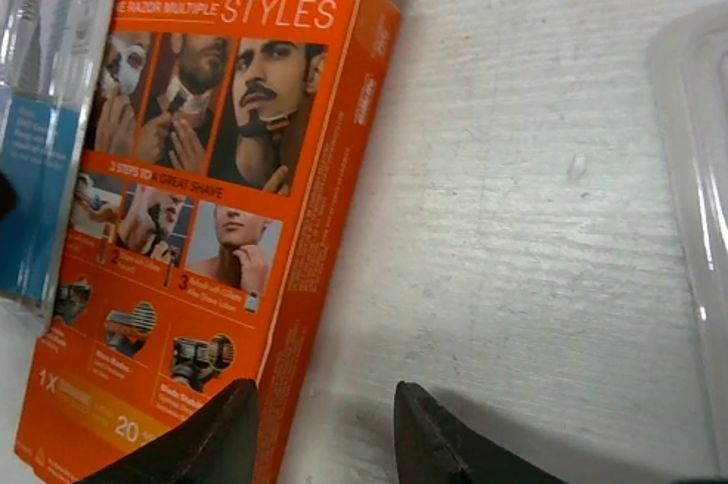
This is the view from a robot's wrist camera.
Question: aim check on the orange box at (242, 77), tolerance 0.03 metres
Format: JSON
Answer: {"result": false}

